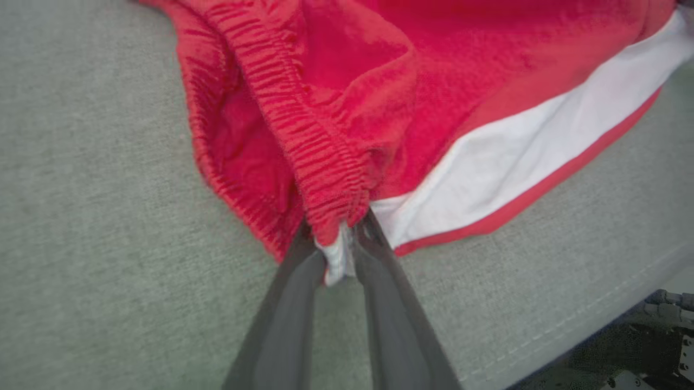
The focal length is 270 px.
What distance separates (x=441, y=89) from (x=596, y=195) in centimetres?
10.5

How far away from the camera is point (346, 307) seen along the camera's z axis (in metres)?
0.11

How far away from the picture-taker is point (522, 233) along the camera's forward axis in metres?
0.13

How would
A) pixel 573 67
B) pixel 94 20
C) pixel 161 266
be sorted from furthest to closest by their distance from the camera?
pixel 573 67 > pixel 94 20 > pixel 161 266

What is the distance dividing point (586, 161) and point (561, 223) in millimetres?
43

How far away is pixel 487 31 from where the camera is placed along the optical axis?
151 mm

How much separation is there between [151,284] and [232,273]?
29 mm

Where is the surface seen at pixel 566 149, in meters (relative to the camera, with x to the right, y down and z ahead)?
(0.122, -0.020, 0.145)

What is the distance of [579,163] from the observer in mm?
145

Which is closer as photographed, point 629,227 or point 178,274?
point 178,274

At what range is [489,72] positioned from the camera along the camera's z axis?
142 mm

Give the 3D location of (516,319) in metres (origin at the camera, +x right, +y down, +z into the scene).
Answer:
(0.079, 0.063, 0.122)

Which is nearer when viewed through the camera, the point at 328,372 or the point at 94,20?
the point at 328,372

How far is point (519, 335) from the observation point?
12.0 cm

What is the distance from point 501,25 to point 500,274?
141mm

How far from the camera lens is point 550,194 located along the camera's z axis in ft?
0.44

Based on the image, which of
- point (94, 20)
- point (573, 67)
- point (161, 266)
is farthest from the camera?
point (573, 67)

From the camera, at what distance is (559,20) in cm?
15.7

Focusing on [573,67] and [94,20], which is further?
[573,67]

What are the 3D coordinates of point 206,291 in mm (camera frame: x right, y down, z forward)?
(-54, 41, 101)

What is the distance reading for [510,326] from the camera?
0.12 metres
